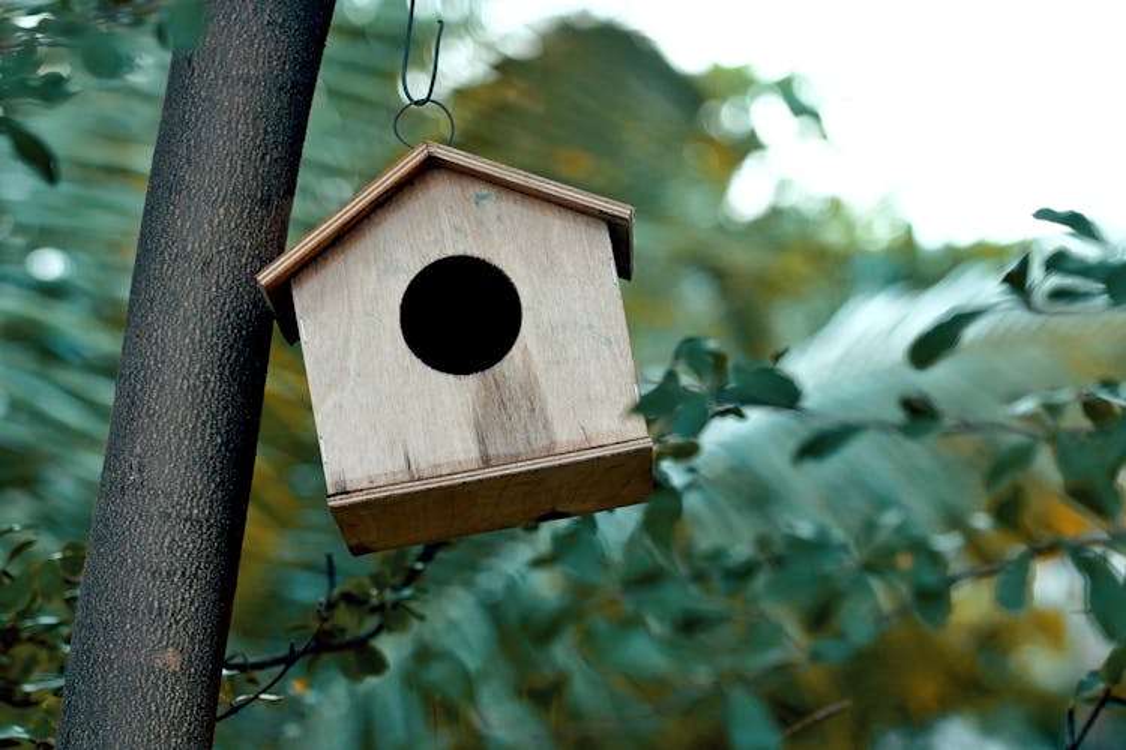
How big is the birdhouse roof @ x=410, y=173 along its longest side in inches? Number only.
6.7

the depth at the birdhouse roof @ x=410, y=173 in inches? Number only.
37.2

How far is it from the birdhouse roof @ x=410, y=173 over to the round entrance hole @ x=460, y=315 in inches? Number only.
7.8

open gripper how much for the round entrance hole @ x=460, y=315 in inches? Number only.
2.5

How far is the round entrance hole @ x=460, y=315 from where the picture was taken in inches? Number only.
44.7

